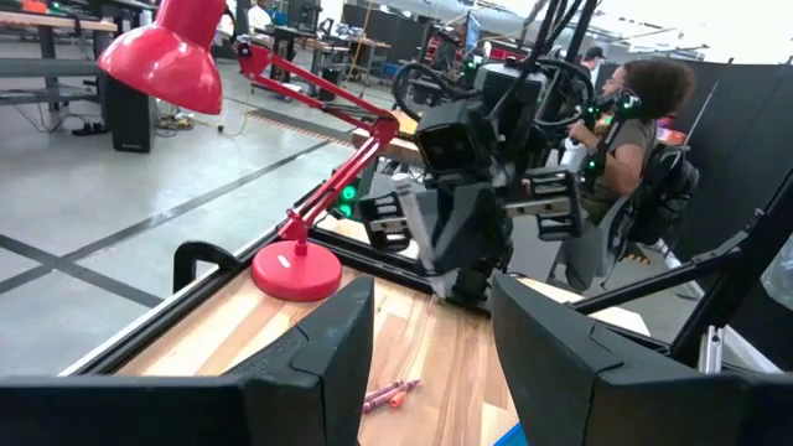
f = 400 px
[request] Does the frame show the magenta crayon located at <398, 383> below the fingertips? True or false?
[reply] True.
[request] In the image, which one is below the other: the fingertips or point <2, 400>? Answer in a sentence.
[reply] Point <2, 400> appears below the fingertips in the image.
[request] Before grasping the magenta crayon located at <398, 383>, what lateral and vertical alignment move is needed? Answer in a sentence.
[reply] Lining the jaws up with the magenta crayon located at <398, 383> requires a translation of 1.2 cm left and 31.2 cm down.
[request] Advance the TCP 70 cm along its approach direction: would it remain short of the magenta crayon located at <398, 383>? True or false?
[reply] False.
